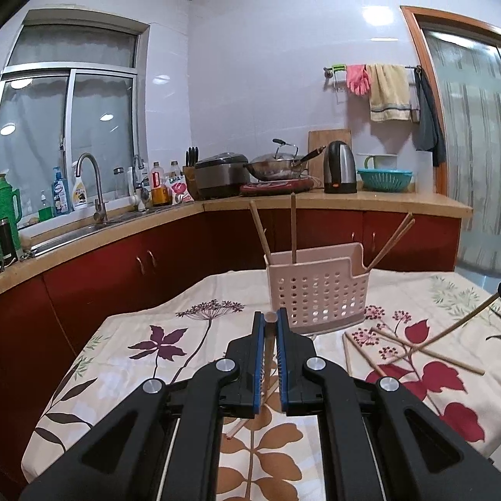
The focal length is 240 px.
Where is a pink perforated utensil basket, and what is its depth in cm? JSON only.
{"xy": [321, 291], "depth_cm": 38.7}
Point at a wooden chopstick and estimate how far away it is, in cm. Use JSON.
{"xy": [397, 340], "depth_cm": 36.3}
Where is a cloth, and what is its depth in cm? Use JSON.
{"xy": [390, 98], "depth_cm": 88.5}
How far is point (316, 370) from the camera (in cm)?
7.1
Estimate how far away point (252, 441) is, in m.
0.224
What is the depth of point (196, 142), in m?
1.620
